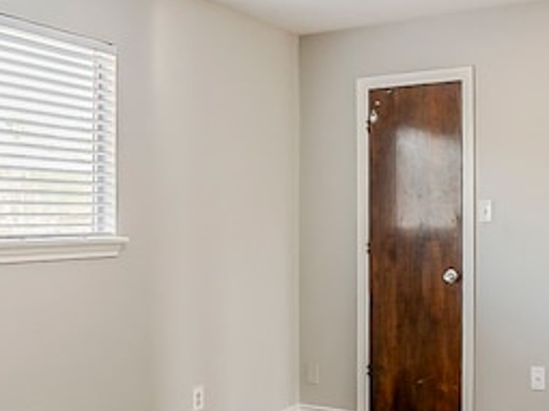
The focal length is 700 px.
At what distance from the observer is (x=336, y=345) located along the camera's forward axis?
440cm

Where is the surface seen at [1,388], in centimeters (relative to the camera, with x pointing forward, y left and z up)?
(285, 101, -70)

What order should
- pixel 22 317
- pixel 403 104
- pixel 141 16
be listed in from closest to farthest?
pixel 22 317 < pixel 141 16 < pixel 403 104

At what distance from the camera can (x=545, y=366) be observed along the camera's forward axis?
3.64 meters

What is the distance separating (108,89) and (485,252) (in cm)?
213

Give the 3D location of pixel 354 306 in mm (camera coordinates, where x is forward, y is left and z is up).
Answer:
(4330, -506, -630)

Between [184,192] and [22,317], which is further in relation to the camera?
[184,192]

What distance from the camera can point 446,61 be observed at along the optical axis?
399 cm

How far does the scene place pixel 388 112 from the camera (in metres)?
4.19

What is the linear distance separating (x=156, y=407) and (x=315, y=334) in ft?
4.20

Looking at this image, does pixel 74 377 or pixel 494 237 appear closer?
pixel 74 377

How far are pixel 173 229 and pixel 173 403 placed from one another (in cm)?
87

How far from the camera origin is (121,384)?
3.36m

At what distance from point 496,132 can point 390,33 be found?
2.97 ft

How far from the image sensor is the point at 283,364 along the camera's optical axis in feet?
14.5

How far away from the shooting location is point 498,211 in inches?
150

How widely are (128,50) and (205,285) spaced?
125cm

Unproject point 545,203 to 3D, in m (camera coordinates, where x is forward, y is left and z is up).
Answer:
(3.65, -1.48, 0.01)

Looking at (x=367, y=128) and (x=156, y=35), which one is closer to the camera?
(x=156, y=35)

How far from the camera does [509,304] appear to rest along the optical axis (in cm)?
377

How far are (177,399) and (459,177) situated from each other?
76.2 inches

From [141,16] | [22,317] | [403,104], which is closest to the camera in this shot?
[22,317]

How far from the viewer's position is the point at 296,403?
178 inches
